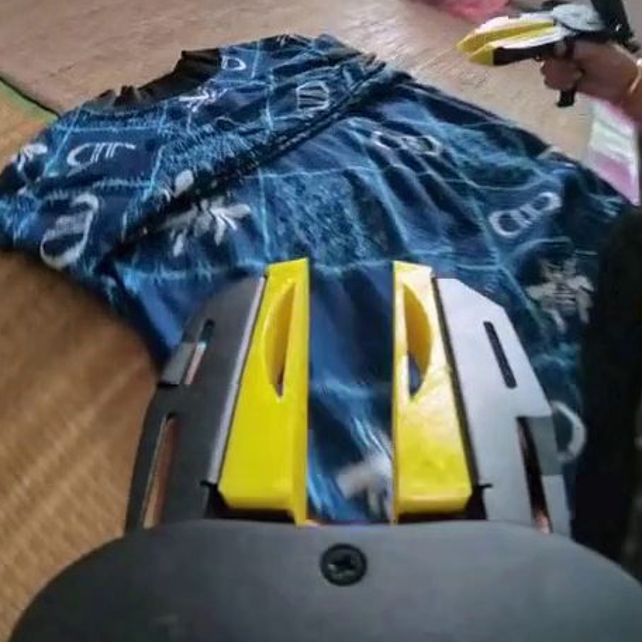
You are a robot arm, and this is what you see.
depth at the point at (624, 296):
12.6 inches.
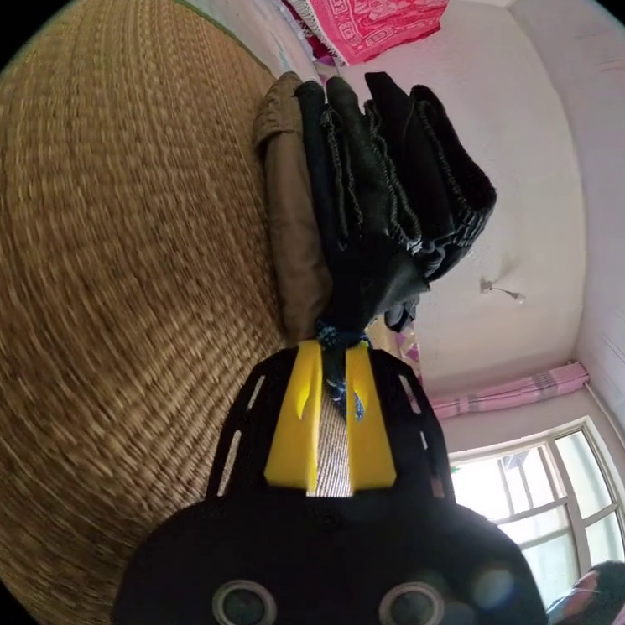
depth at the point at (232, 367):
5.9 inches.
